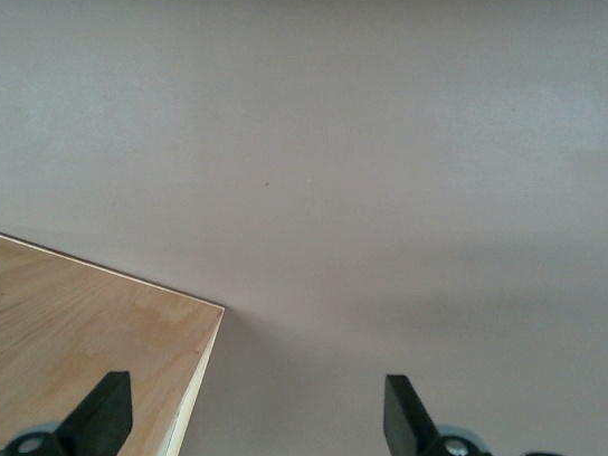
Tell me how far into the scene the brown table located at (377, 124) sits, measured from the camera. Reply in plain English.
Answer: I'd estimate 21.3 inches.
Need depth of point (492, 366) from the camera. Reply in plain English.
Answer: 23.9 inches from the camera.
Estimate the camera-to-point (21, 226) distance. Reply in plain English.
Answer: Looks like 22.5 inches.
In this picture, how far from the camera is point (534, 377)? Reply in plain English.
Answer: I'd say 24.2 inches.
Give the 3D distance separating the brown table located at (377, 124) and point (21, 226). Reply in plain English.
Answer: Just about 18.6 inches.
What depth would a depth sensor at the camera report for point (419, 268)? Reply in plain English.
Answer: 22.7 inches or so.
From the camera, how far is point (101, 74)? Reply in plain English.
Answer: Depth: 20.9 inches.
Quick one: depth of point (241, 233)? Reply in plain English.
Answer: The camera is 22.4 inches from point (241, 233).
